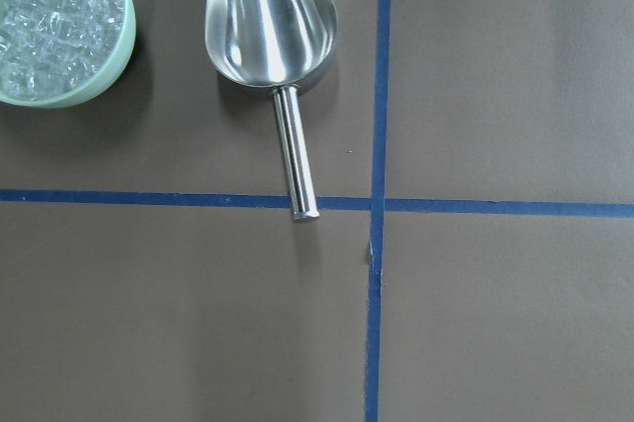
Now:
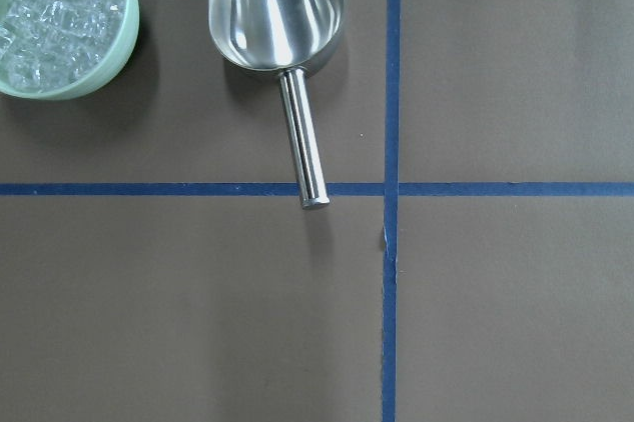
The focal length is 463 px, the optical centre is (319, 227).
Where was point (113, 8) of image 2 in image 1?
[110, 21]
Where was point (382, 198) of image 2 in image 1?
[368, 213]
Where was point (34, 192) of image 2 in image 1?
[23, 198]
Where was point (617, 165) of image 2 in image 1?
[591, 187]
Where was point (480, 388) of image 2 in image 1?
[459, 399]
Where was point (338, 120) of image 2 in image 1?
[327, 136]
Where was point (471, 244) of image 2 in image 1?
[453, 259]
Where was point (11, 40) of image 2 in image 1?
[6, 47]
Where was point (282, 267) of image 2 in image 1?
[270, 278]
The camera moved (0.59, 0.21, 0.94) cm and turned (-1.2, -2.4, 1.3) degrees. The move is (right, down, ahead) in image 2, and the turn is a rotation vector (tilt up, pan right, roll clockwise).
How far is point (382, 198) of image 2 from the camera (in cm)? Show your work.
Match in image 1: (368, 213)
Lens distortion: small
Corrected for the turn = (368, 213) rotated by (1.2, 2.4, -1.3) degrees = (387, 202)
Shift in x = 387 - 382 = 5 px, too small to triangulate
Estimated depth ≈ 34.9 cm
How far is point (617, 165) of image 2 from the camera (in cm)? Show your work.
Match in image 1: (591, 187)
Lens distortion: small
Corrected for the turn = (591, 187) rotated by (1.2, 2.4, -1.3) degrees = (617, 169)
Shift in y = 169 - 165 = 4 px, too small to triangulate
Estimated depth ≈ 33.2 cm
